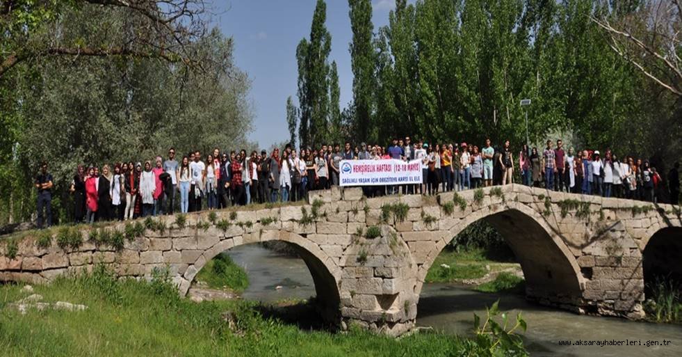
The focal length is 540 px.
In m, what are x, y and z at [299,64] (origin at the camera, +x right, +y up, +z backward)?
(-2.64, 7.35, -35.06)

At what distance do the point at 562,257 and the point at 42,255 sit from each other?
47.2 feet

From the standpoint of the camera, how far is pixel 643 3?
26875 millimetres

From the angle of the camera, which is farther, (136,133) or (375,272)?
(136,133)

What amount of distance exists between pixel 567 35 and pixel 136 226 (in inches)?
869

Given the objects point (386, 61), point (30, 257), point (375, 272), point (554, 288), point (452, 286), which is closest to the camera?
point (30, 257)

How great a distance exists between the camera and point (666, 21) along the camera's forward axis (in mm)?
17484

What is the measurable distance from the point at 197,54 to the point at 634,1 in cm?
2529

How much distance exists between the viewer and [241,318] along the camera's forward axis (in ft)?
37.0

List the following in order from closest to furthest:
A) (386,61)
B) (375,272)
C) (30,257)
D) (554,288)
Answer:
(30,257)
(375,272)
(554,288)
(386,61)

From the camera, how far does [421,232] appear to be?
14.8 m

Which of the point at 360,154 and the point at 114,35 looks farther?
the point at 360,154

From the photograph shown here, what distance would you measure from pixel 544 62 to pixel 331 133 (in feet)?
43.6

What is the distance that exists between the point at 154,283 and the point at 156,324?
7.43 ft

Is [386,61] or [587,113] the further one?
[386,61]

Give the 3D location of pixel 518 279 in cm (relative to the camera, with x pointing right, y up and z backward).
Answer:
(720, -410, -2211)

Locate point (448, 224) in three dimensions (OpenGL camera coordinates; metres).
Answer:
(2.98, -1.27, -15.05)

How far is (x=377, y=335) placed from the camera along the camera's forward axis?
1288cm

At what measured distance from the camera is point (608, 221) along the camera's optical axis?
1717 centimetres

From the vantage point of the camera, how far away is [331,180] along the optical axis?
51.2 feet

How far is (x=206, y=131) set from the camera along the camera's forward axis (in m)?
23.0

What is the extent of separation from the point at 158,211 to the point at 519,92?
17.0m

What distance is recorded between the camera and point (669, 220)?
17.8 metres
